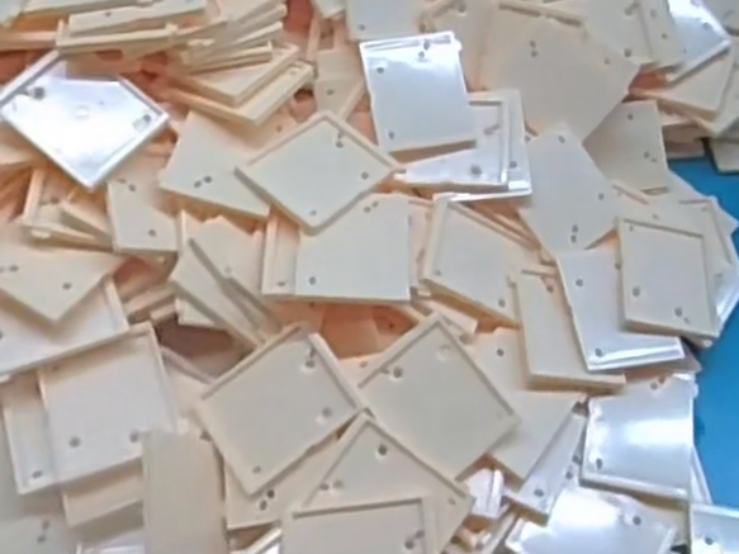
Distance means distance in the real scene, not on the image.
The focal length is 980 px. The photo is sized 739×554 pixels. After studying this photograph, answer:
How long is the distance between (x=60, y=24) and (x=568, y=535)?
26.4cm

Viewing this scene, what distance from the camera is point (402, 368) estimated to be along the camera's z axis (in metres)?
0.364

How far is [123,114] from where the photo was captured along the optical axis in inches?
14.93

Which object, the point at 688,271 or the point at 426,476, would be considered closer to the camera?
the point at 426,476

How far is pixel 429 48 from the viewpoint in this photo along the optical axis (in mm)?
406

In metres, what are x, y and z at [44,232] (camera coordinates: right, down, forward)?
(-0.114, -0.017, 0.365)

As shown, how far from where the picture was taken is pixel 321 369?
363mm

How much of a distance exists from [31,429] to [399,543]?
0.433 feet

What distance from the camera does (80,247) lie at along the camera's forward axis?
36.7 centimetres

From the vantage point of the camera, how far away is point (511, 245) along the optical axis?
1.305 ft

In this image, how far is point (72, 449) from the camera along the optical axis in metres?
0.354

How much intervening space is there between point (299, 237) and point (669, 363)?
0.153 metres

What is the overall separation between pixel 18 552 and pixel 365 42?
0.741 feet

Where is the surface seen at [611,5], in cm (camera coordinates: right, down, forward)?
(10.9, -12.2, 42.3)

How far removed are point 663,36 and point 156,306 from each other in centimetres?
24.9

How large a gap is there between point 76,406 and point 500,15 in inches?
9.06

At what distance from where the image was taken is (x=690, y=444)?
37.1 cm

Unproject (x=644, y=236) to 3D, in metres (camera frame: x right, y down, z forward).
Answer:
(0.114, -0.017, 0.394)

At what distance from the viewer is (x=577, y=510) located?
1.183ft
